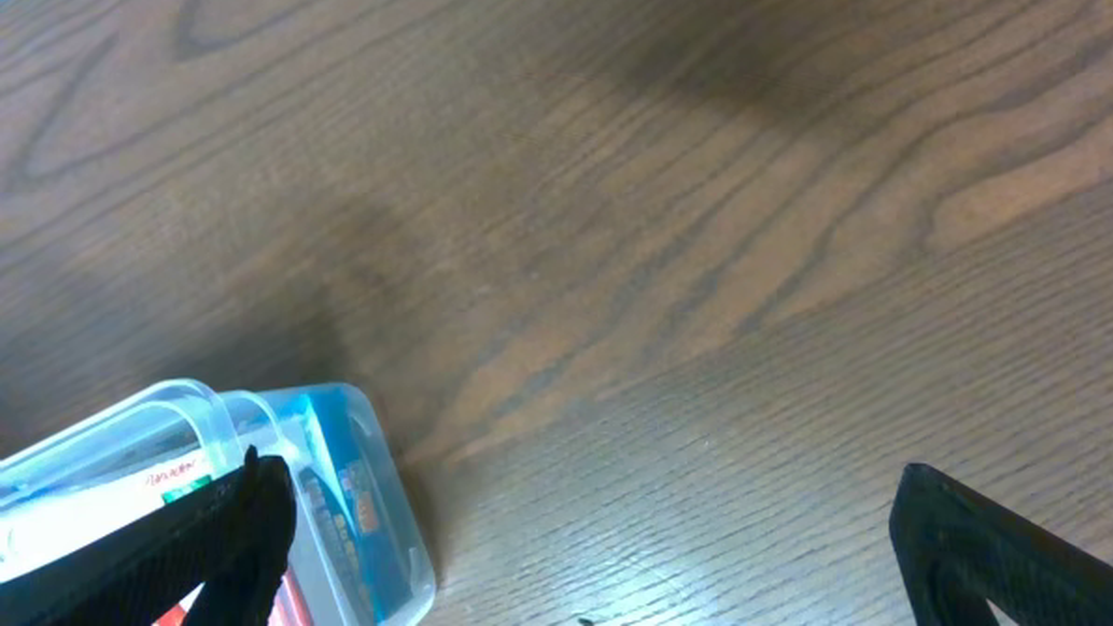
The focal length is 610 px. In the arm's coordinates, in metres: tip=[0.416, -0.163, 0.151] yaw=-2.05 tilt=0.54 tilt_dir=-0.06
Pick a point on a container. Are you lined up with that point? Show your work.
Container: pixel (142, 455)
Spot straight below the gripper: (684, 395)
Gap right in the picture ≈ -0.190 m
Gap up in the picture ≈ -0.020 m
Picture right, in the arm's axes = (cos(yaw), sin(yaw)) = (cos(-2.05), sin(-2.05)) = (-0.461, -0.887)
Picture up, in the arm's axes = (-sin(yaw), cos(yaw)) = (0.887, -0.461)
Move = gap right × picture right + gap up × picture up = -0.190 × (-0.461, -0.887) + (-0.020) × (0.887, -0.461) = (0.070, 0.178) m
New position = tip + move = (0.416, -0.163) + (0.070, 0.178) = (0.486, 0.015) m
Length of the move = √(0.070² + 0.178²) = 0.191 m
Lined up (within 0.02 m)? 0.191 ≥ 0.02, so no
